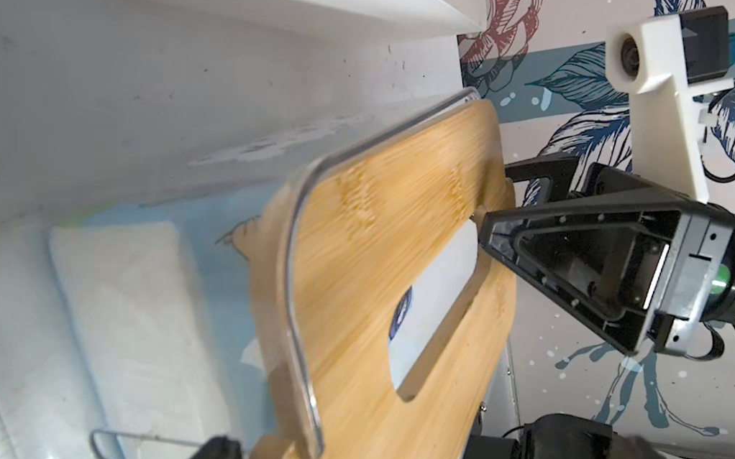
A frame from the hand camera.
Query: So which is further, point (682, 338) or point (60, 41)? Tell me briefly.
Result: From the camera's viewpoint, the farther of point (682, 338) and point (60, 41) is point (682, 338).
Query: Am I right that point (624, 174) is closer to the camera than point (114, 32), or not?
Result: no
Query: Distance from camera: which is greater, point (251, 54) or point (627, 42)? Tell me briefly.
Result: From the camera's viewpoint, the farther of point (251, 54) and point (627, 42) is point (251, 54).
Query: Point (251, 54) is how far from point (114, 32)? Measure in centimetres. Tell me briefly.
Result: Point (251, 54) lies at a distance from point (114, 32) of about 7.4 cm.
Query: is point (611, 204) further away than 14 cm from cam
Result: yes
